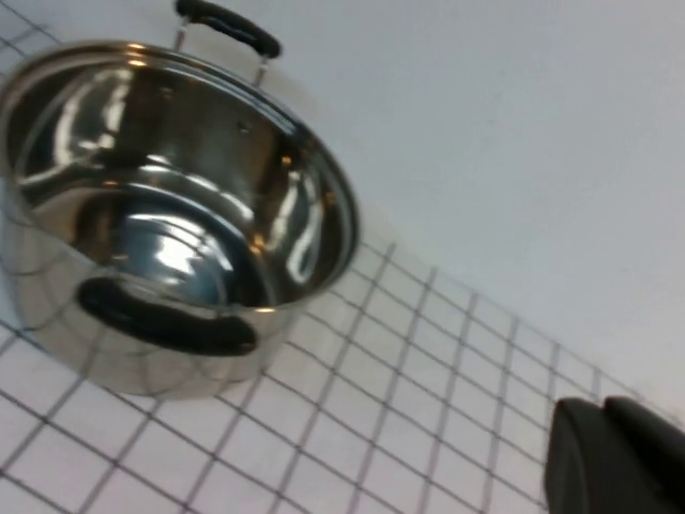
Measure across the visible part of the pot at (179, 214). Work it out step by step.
True size ≈ 23.3 cm
Edges: (102, 41), (234, 382)
Size in pixels = √((234 − 102)² + (382 − 41)²) = 366 px
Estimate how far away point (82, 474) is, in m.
0.38
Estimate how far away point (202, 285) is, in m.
0.49
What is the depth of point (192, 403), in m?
0.44
